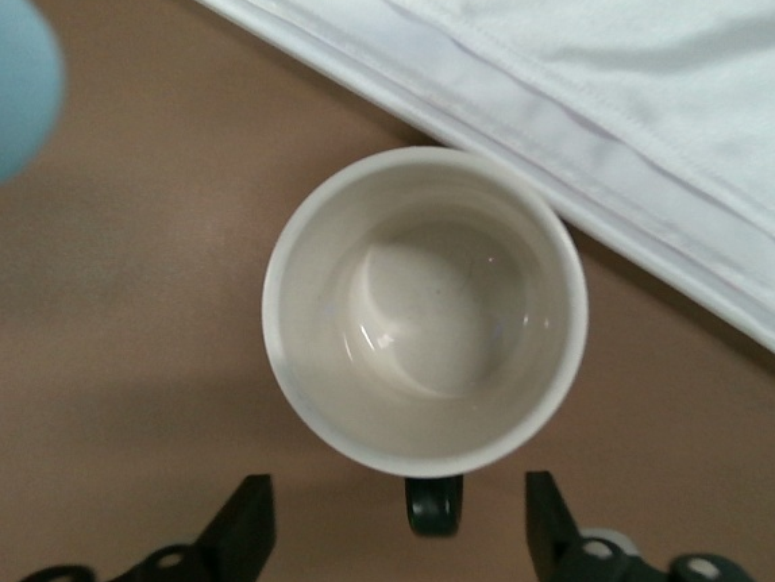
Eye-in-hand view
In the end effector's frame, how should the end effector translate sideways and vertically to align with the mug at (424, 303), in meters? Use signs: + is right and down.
0.007, -0.051

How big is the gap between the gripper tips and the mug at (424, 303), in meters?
0.079

